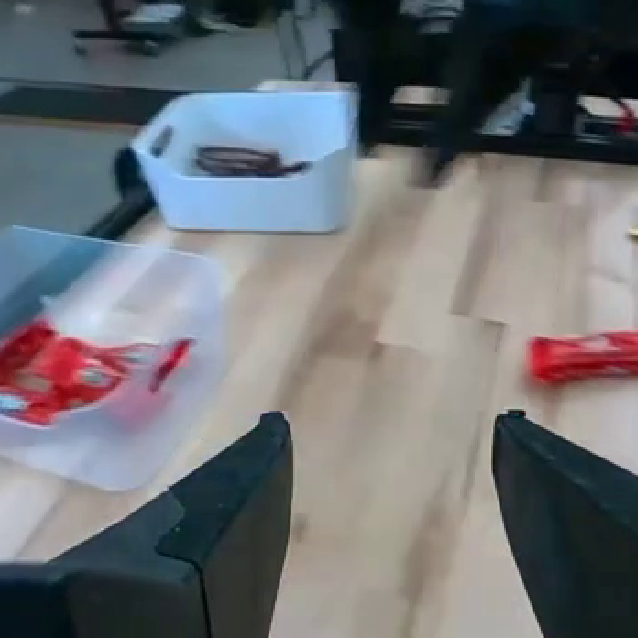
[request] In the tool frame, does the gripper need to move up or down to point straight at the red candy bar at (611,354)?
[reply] down
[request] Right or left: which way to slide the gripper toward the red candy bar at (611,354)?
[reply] right
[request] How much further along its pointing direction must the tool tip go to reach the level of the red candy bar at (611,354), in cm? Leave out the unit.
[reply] 26.1
